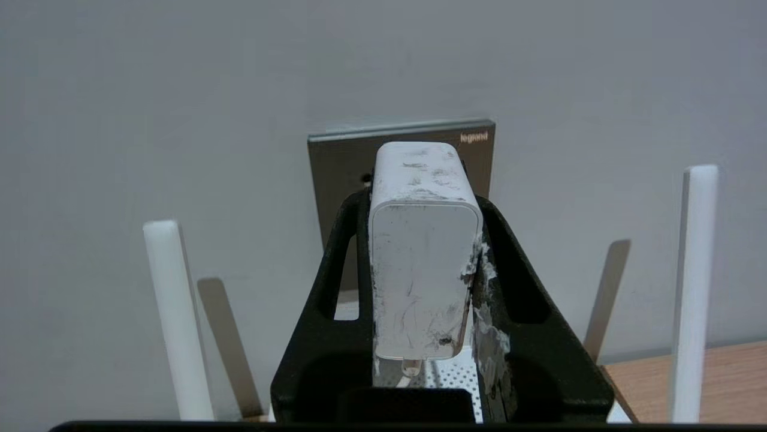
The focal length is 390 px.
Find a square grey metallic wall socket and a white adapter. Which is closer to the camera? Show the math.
Square grey metallic wall socket: pixel (342, 152), depth ≈ 16.8 cm
White adapter: pixel (424, 219), depth ≈ 8.5 cm
Comparison: 8.5 < 16.8
Answer: white adapter
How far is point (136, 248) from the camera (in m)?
0.196
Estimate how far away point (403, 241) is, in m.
0.087
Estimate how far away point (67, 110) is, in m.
0.162
